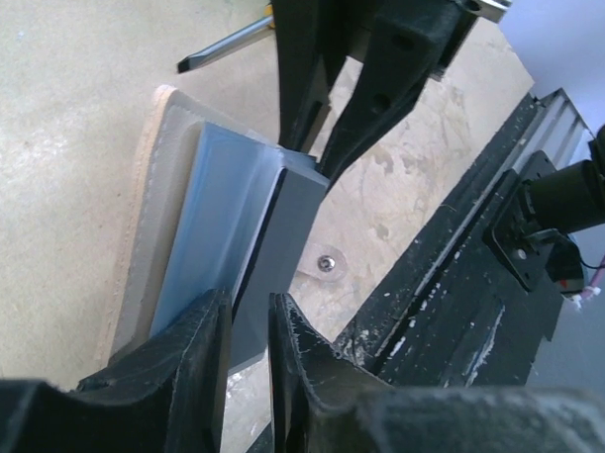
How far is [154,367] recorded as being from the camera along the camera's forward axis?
0.256ft

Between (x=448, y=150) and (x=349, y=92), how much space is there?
12.4cm

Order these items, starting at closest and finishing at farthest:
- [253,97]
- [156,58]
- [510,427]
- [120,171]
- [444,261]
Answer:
[510,427] → [120,171] → [156,58] → [253,97] → [444,261]

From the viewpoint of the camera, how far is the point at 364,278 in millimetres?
297

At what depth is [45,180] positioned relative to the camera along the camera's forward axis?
0.632ft

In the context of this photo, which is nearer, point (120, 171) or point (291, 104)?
point (291, 104)

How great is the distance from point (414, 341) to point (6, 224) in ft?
0.833

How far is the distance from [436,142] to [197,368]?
37.1 cm

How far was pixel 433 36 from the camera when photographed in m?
0.128

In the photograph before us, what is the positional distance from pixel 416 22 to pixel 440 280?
24.7cm

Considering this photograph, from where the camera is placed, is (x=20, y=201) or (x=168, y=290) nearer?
(x=168, y=290)

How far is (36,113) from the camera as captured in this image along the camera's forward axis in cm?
20.0

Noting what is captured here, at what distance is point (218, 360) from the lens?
0.124 metres

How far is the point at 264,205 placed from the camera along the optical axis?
149mm

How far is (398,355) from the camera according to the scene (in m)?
0.287

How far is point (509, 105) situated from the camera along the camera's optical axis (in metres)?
0.540

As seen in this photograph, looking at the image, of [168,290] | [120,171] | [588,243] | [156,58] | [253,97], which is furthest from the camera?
[588,243]

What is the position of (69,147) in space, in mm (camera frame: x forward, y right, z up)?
(204, -117, 39)

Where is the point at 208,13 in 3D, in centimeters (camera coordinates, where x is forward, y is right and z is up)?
(29.1, -6.6, 14.8)

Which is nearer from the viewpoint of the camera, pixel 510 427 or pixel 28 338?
pixel 510 427

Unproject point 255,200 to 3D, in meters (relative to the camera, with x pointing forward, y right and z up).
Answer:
(0.145, -0.016, 0.009)

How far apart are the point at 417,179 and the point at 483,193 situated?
0.328 ft

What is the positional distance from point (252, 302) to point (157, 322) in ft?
0.163
